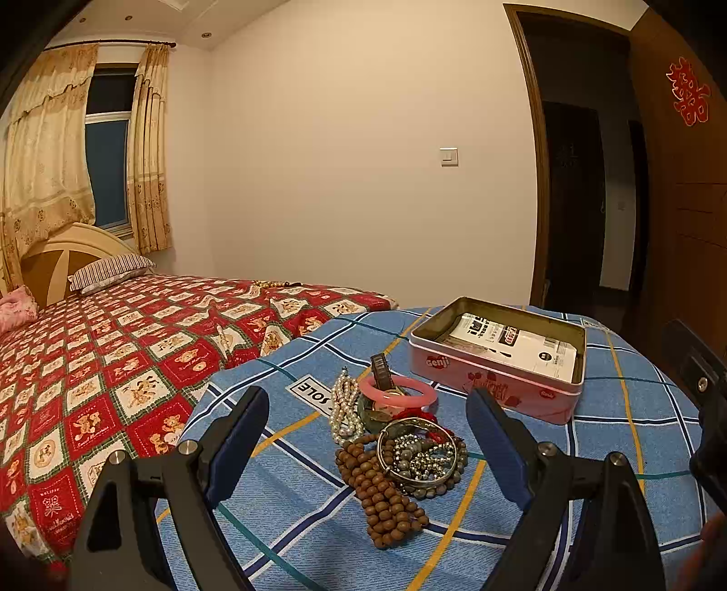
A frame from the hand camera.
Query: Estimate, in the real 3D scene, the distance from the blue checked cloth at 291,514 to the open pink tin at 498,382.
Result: Looks like 21.5 centimeters.
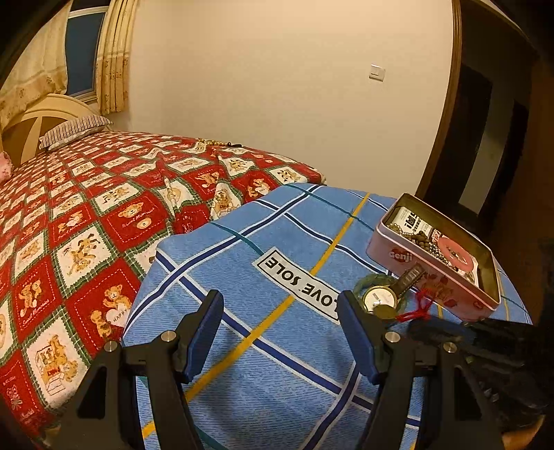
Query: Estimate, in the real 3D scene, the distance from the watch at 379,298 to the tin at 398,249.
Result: Looks like 6.8 centimeters.
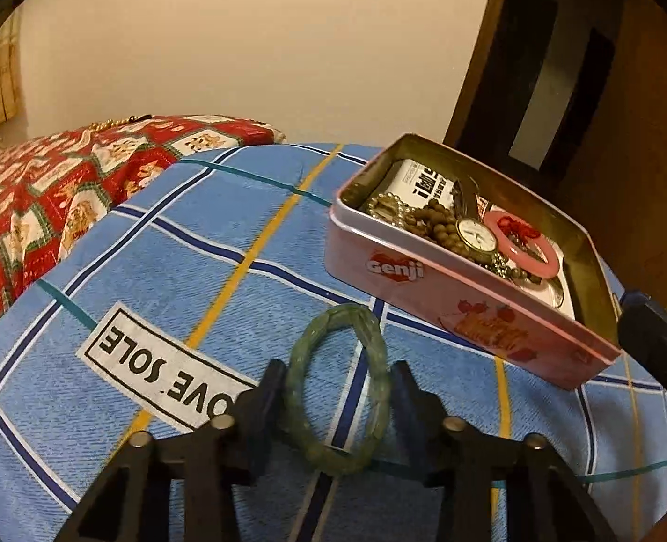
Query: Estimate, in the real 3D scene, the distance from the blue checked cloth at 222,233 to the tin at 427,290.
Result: Looks like 12.4 centimeters.
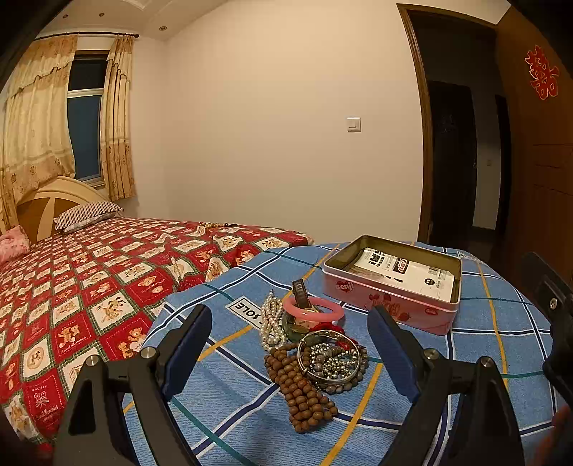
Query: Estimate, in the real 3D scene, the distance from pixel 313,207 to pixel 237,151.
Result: Looks like 74.6 centimeters.
